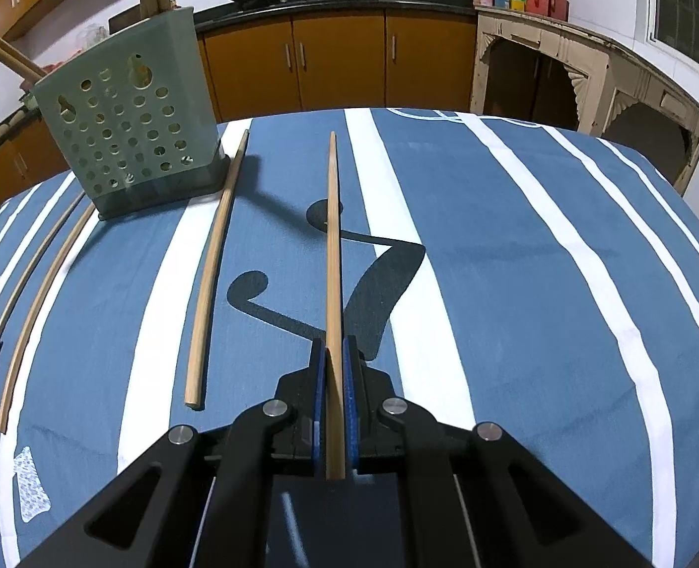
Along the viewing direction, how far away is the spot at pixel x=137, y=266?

The spot at pixel x=137, y=266 sits about 167 millimetres away.

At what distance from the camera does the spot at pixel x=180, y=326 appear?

Close to 141 millimetres.

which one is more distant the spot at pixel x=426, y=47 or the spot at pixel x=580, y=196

The spot at pixel x=426, y=47 is farther.

